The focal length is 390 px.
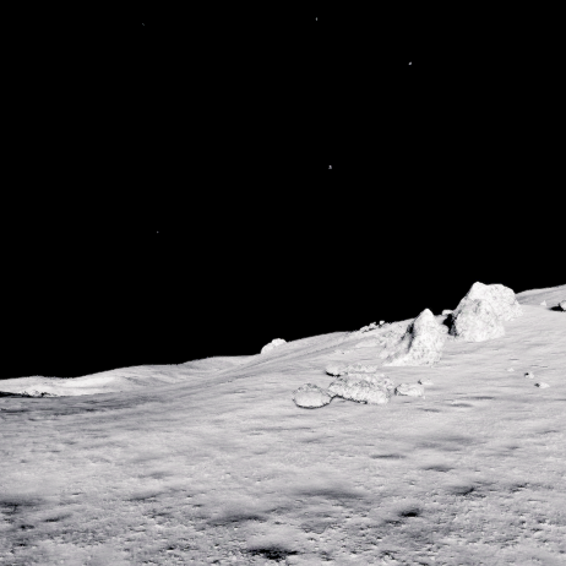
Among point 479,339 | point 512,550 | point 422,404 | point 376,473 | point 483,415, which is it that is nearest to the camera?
point 512,550

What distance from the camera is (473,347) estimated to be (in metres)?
18.4

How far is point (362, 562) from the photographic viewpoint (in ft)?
15.6

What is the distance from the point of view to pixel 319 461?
844 centimetres

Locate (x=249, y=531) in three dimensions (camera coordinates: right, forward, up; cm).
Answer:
(-48, 573, -373)

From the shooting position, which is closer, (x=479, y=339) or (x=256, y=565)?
(x=256, y=565)

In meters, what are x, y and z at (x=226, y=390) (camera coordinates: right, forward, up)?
(-2.35, 16.72, -4.66)

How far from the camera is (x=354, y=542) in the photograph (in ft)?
17.2

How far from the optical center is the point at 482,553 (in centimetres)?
479

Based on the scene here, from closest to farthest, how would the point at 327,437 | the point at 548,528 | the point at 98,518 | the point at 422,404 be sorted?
the point at 548,528, the point at 98,518, the point at 327,437, the point at 422,404

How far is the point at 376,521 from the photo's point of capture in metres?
5.77

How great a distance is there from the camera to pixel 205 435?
35.8ft

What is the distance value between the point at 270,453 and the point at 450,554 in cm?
500

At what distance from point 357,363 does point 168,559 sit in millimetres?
14622

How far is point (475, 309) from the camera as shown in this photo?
766 inches

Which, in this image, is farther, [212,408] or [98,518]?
[212,408]

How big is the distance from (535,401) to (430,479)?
21.8 ft

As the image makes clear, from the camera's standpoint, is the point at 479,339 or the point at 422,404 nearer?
the point at 422,404

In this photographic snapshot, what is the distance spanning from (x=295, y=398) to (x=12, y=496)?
24.2 ft

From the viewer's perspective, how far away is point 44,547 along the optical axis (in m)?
5.80

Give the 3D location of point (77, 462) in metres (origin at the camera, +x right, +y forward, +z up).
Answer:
(-4.85, 9.62, -4.35)

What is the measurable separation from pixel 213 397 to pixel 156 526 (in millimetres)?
9737

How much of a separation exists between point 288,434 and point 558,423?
710 centimetres
